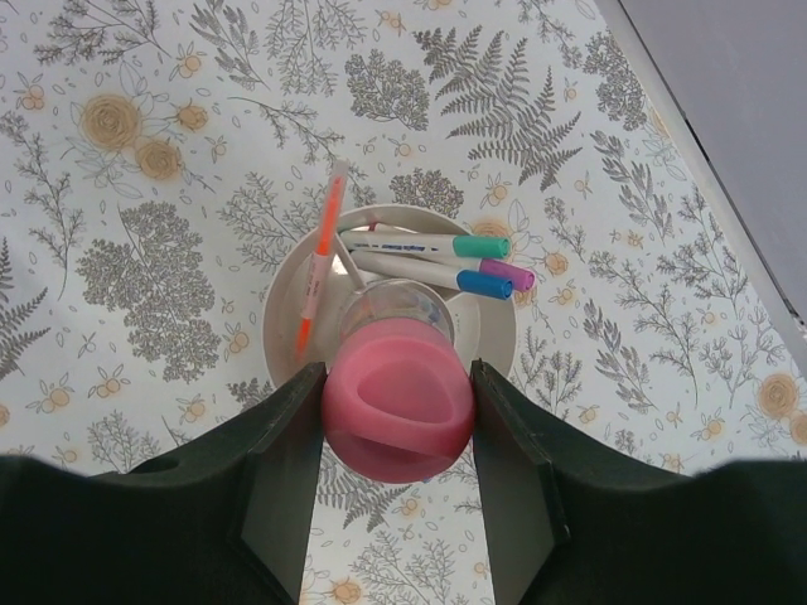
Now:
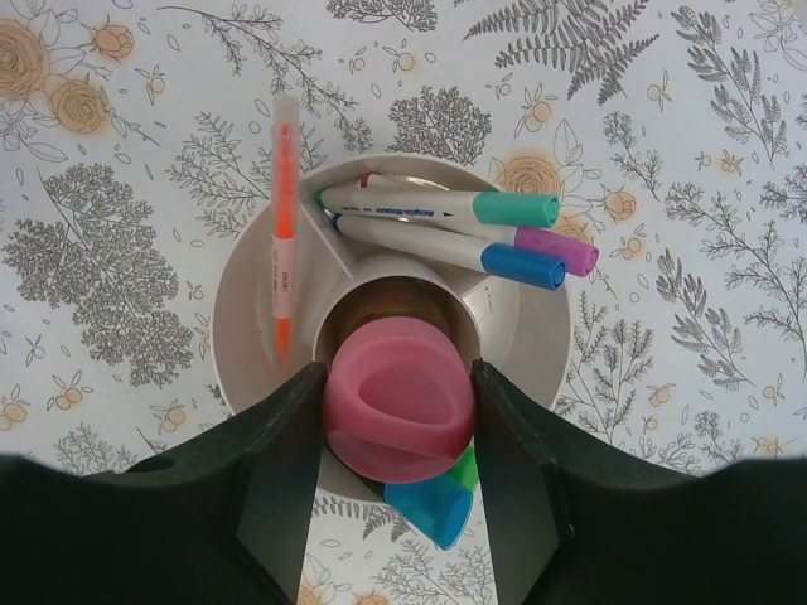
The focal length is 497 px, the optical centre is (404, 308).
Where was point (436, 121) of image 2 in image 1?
[424, 193]
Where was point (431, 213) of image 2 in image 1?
[422, 248]
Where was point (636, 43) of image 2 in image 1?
[566, 151]
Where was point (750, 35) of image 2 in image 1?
[644, 154]
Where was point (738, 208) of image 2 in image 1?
[641, 272]
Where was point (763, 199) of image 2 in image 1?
[658, 267]
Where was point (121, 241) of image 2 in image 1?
[174, 262]
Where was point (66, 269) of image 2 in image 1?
[125, 280]
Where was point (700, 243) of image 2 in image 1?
[615, 296]
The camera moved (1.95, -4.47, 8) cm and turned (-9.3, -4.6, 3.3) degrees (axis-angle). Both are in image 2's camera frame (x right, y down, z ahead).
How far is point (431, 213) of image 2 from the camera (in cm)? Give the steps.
Same point in image 1: (422, 248)
Lens distortion: small
Corrected for the turn = (422, 248) rotated by (9.3, 4.6, -3.3) degrees = (457, 161)
Parallax in y = 161 − 213 = -52 px
Pixels from centre = 161 − 308 = -147 px
Depth = (focal length × move down − pixels from centre × move ahead) / parallax = (497 × (-4.47) − (-147) × 8) / (-52) = (-2221.59 − (-1176)) / (-52) = -1045.59 / (-52) = 20.1 cm
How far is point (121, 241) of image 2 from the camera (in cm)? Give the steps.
Same point in image 1: (174, 262)
Lens distortion: small
Corrected for the turn = (174, 262) rotated by (9.3, 4.6, -3.3) degrees = (211, 194)
Parallax in x = 211 − 121 = 90 px
Pixels from centre = 211 − 404 = -193 px
Depth = (focal length × move right − pixels from centre × move ahead) / parallax = (497 × 1.95 − (-193) × 8) / 90 = (969.15 − (-1544)) / 90 = 2513.15 / 90 = 27.9 cm
